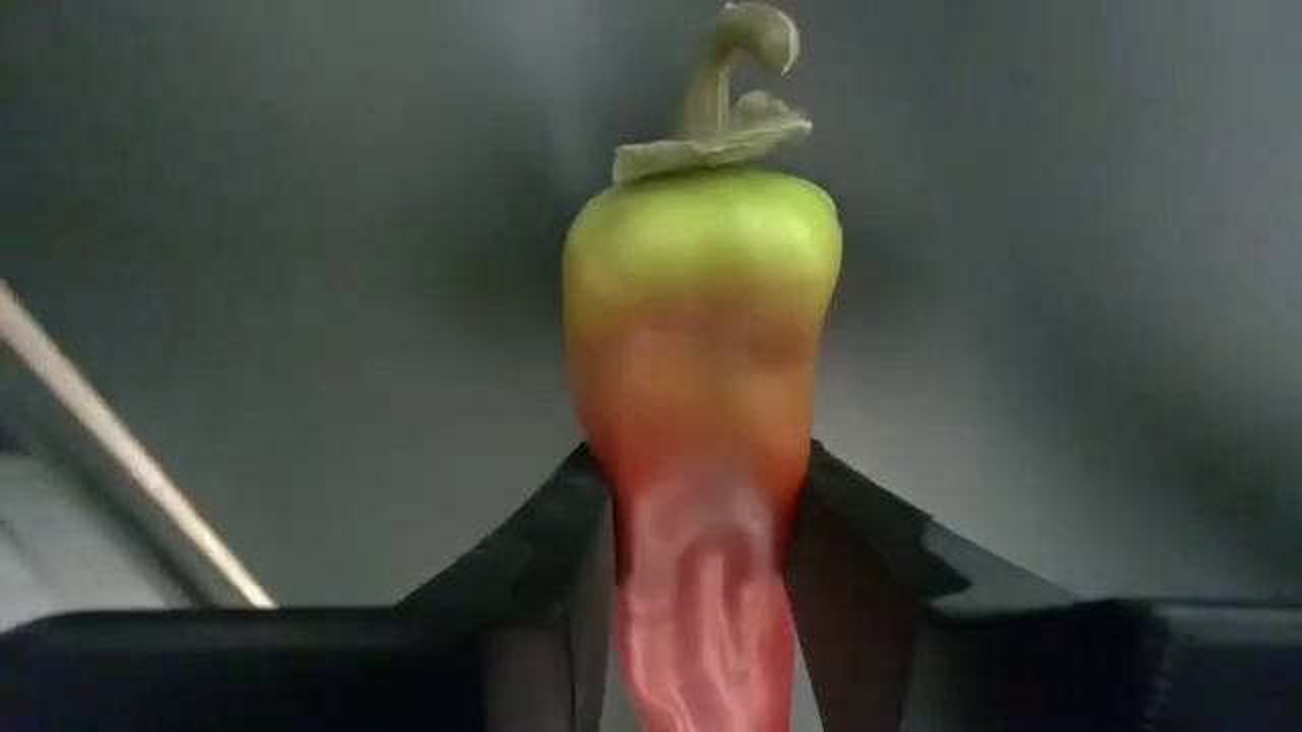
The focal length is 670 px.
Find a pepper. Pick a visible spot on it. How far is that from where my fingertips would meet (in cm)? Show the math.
Where the fingertips would meet: at (711, 474), depth: about 10.9 cm
Pepper: at (702, 245), depth: about 8.0 cm
Ahead = object depth - fingertip depth = 8.0 - 10.9 = -2.9 cm
Right of the fingertips: about -0.4 cm
Down from the fingertips: about -3.2 cm
Total distance = sqrt(ahead^2 + right^2 + down^2) = sqrt((-2.9)^2 + (-0.4)^2 + (-3.2)^2) = 4.3 cm
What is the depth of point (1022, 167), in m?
0.096
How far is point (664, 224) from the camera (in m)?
0.081
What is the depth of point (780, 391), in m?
0.086
